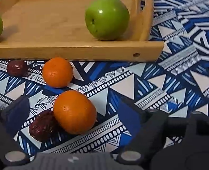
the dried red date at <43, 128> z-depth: 17.1 cm
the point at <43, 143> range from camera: 17.8 cm
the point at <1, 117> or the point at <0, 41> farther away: the point at <0, 41>
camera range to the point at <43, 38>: 29.2 cm
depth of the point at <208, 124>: 8.2 cm
